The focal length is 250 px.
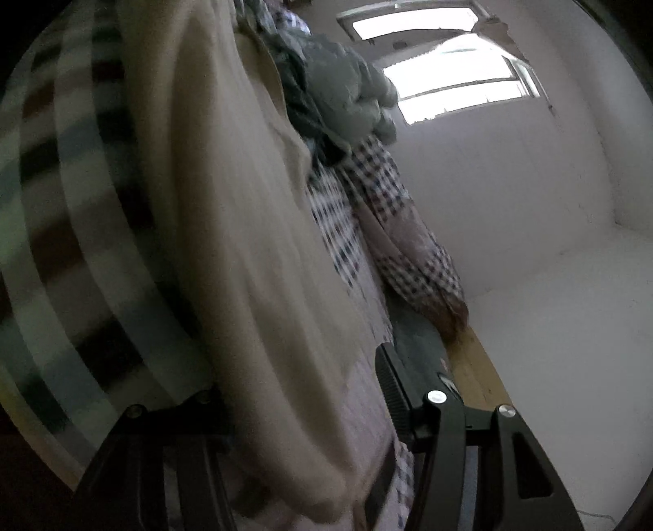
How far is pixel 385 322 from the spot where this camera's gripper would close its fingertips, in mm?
756

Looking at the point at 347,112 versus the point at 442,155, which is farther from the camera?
the point at 442,155

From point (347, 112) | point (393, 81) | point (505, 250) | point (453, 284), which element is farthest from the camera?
point (505, 250)

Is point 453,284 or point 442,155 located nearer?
point 453,284

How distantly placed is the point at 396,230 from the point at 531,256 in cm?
124.0

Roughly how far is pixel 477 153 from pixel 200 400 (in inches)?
67.57

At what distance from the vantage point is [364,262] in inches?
28.55

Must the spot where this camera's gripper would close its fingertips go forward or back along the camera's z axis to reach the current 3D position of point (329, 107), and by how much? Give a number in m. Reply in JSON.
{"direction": "forward", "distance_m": 0.409}

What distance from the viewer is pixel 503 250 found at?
135.4cm

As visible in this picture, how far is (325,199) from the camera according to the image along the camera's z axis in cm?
55.1

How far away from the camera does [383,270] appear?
3.504 feet

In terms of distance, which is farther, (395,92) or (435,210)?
(435,210)

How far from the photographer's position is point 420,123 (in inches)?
47.03

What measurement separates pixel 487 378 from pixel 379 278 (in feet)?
2.17

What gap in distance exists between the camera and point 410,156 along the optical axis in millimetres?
1278

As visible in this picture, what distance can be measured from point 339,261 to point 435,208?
115.8cm

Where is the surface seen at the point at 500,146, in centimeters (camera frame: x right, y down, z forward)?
(114.3, -87.1, 112.6)

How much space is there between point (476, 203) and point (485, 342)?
836 mm

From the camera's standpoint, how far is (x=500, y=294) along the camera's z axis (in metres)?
1.35

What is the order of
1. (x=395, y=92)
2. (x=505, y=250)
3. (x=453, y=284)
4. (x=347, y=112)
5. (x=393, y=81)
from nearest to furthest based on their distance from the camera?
(x=347, y=112)
(x=395, y=92)
(x=453, y=284)
(x=393, y=81)
(x=505, y=250)

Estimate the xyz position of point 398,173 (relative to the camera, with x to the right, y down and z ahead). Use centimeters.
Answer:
(35.7, -51.1, 106.2)

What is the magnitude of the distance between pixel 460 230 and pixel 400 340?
0.94 meters

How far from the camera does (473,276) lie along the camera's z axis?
4.766 feet

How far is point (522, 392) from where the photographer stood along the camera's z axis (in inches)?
27.55

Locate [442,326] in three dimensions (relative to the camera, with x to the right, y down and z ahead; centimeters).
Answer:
(57.8, 20.7, 110.0)

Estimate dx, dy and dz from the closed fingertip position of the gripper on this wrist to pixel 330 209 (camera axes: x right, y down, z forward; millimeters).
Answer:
(19, -211, 450)

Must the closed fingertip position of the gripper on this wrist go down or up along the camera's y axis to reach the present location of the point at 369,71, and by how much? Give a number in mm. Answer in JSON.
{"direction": "up", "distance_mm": 695}
